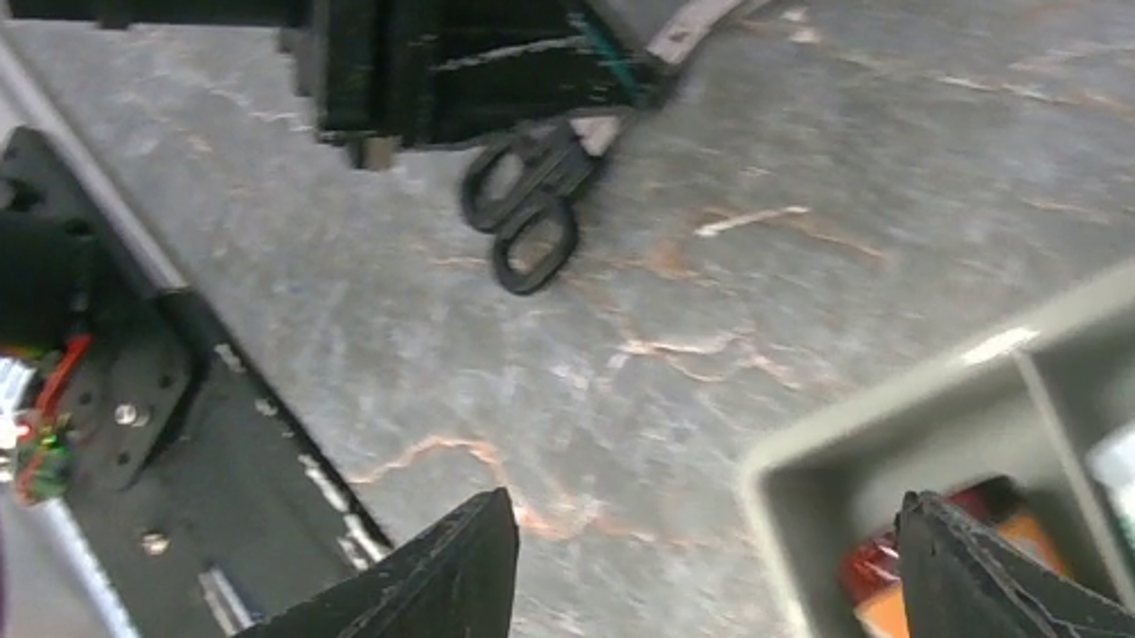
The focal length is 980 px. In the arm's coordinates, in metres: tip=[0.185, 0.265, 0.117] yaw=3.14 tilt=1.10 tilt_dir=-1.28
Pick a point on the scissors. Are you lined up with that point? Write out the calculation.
Scissors: at (531, 176)
Where the gripper would land if lowered vertically: (919, 517)
Gap right in the picture ≈ -0.123 m
Gap up in the picture ≈ 0.110 m
Picture right, in the arm's axes = (cos(yaw), sin(yaw)) = (cos(3.14), sin(3.14)) = (-1.000, 0.002)
Picture up, in the arm's axes = (-sin(yaw), cos(yaw)) = (-0.002, -1.000)
Move = gap right × picture right + gap up × picture up = -0.123 × (-1.000, 0.002) + 0.110 × (-0.002, -1.000) = (0.123, -0.110) m
Target = tip + move = (0.185, 0.265) + (0.123, -0.110) = (0.308, 0.155) m
Length of the move = √(0.123² + (-0.110)²) = 0.165 m
Lined up (within 0.02 m)? 0.165 ≥ 0.02, so no
